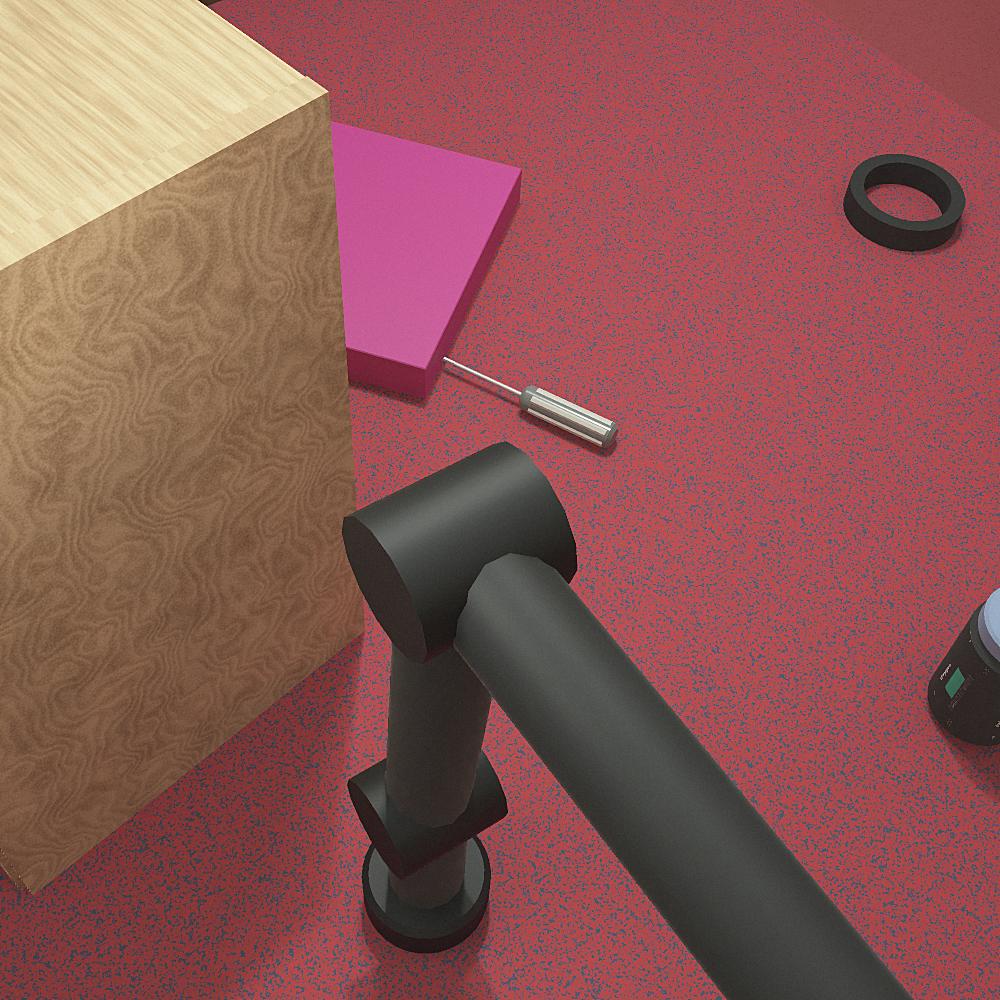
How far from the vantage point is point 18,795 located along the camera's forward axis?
689mm

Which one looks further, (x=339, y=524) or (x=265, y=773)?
(x=265, y=773)

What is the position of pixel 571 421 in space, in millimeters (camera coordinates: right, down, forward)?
(53, -58, 978)

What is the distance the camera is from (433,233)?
1064 mm

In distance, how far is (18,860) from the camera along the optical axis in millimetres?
731

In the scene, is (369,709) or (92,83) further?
(369,709)

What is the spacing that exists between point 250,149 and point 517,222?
2.050ft

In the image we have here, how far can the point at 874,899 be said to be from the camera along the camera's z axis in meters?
0.791

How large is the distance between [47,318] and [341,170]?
0.642 m

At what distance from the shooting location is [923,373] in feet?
3.436

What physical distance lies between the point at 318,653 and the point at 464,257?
365 millimetres

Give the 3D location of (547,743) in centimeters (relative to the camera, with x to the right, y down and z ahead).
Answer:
(1.5, 7.7, 41.7)

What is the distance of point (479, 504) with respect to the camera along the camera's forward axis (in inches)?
17.14

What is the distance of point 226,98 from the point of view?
1.739 ft

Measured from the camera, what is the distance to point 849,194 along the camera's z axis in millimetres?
1142

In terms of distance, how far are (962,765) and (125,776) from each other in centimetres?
52.3
